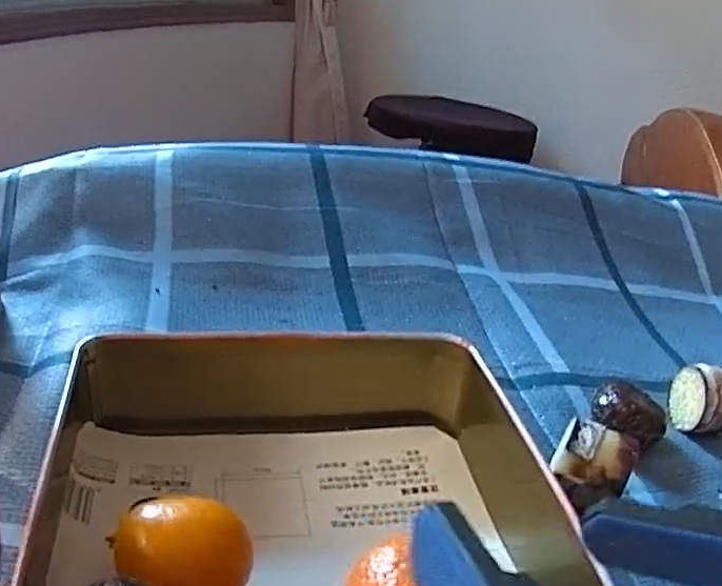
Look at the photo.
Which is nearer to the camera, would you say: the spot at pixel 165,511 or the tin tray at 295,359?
The spot at pixel 165,511 is closer to the camera.
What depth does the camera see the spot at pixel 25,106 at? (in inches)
It's 45.6 inches away.
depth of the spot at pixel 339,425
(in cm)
Close to 26.0 centimeters.
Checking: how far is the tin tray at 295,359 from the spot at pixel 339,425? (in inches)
Roughly 1.6 inches in a straight line.
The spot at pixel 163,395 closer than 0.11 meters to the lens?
Nope
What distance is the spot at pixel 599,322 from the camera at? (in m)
0.389 meters.
